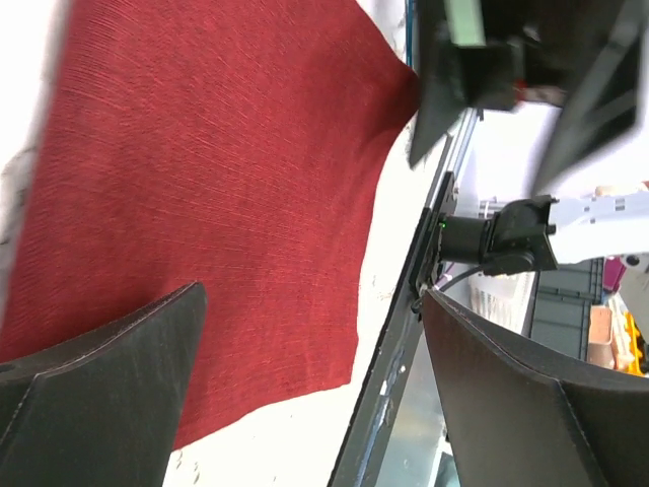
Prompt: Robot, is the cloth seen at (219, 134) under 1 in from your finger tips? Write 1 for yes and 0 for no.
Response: 0

